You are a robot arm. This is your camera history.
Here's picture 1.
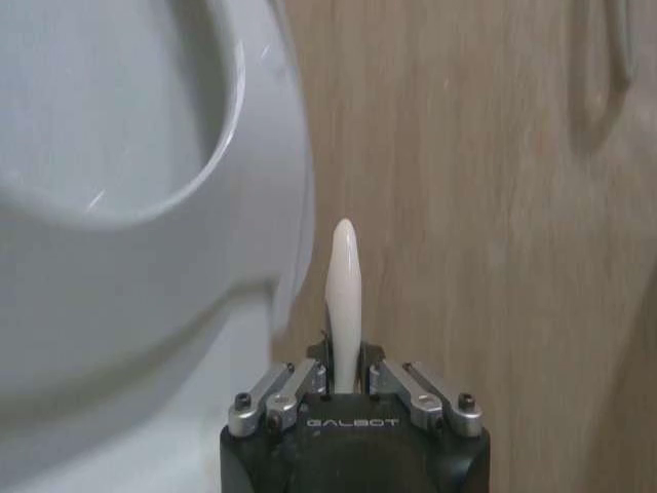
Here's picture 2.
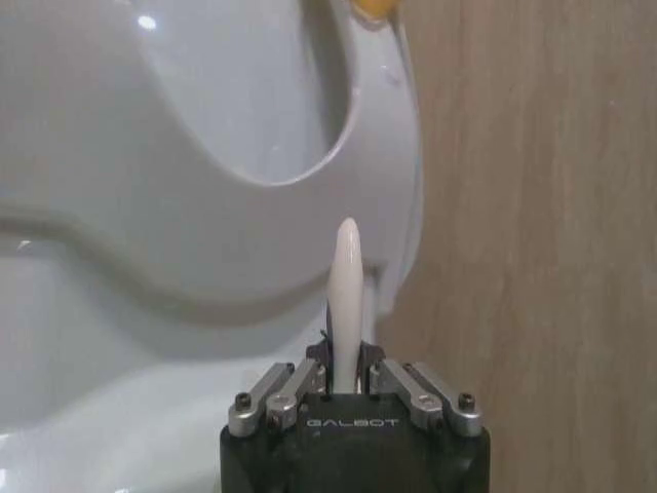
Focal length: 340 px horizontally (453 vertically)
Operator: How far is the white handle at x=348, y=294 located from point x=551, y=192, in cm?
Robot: The actual distance between the white handle at x=348, y=294 and point x=551, y=192 is close to 42.1 cm.
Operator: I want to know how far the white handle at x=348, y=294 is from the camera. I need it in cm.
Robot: From the viewpoint of this photo, the white handle at x=348, y=294 is 17.5 cm away.
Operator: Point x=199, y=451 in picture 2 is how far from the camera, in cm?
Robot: The depth of point x=199, y=451 in picture 2 is 19.5 cm.
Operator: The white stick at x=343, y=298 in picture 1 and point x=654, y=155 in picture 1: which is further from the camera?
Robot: Looking at the white stick at x=343, y=298 in picture 1 and point x=654, y=155 in picture 1, the one further back is point x=654, y=155 in picture 1.
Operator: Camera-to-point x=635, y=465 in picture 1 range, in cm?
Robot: The distance from the camera to point x=635, y=465 in picture 1 is 39.9 cm.
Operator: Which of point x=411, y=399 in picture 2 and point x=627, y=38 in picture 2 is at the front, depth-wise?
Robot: Of point x=411, y=399 in picture 2 and point x=627, y=38 in picture 2, the lower depth value goes to point x=411, y=399 in picture 2.
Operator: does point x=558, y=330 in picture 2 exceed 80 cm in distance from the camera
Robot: No
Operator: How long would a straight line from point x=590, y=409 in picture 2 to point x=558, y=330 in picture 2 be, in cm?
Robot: A straight line from point x=590, y=409 in picture 2 to point x=558, y=330 in picture 2 would be 7.8 cm long.
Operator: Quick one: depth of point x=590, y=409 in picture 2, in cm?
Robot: The camera sees point x=590, y=409 in picture 2 at a depth of 41.4 cm.
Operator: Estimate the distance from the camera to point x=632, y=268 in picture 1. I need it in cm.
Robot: The distance between the lens and point x=632, y=268 in picture 1 is 39.6 cm.
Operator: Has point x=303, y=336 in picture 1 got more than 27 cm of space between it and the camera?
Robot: Yes
